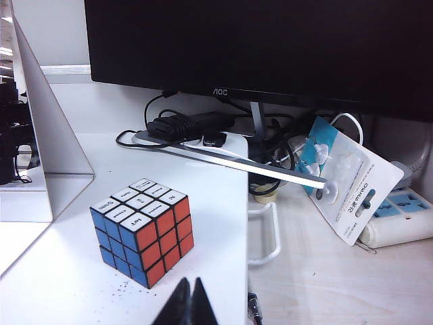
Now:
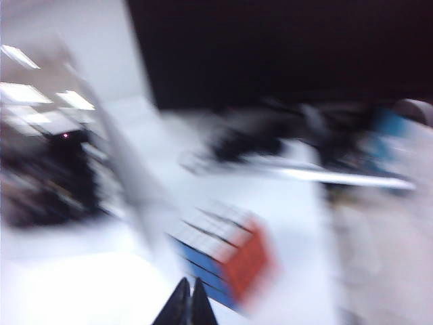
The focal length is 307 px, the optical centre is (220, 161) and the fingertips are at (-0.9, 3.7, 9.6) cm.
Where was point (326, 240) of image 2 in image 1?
[245, 227]
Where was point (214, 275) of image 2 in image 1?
[129, 249]
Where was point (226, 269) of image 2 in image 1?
[143, 244]
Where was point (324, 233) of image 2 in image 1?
[244, 220]
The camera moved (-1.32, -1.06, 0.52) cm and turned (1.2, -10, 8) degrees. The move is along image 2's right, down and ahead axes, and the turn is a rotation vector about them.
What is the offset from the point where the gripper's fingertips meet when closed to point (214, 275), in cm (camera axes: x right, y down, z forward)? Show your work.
In image 1: (129, 249)
Lens distortion: small
Without the rotation = (129, 249) rotated by (-1.2, 10, -8) degrees = (197, 261)
Disparity in x = 197 − 214 = -17 px
Pixels from centre = 197 − 220 = -23 px
Depth = (focal length × move right − pixels from centre × move ahead) ÷ disparity = (307 × (-1.32) − (-23) × 0.52) ÷ (-17) = (-405.24 − (-11.96)) ÷ (-17) = -393.28 ÷ (-17) = 23.1 cm
Right of the camera = (x − centre x) × depth ÷ focal length = (214 − 220) × 23.1 ÷ 307 = -0.5 cm
Down from the camera = (y − centre y) × depth ÷ focal length = (275 − 161) × 23.1 ÷ 307 = 8.6 cm
Offset = (right, down, depth) − fingertips = (-0.5, 8.6, 23.1) − (-0.9, 3.7, 9.6) = (0.4, 4.9, 13.5) cm
Between the fingers? no
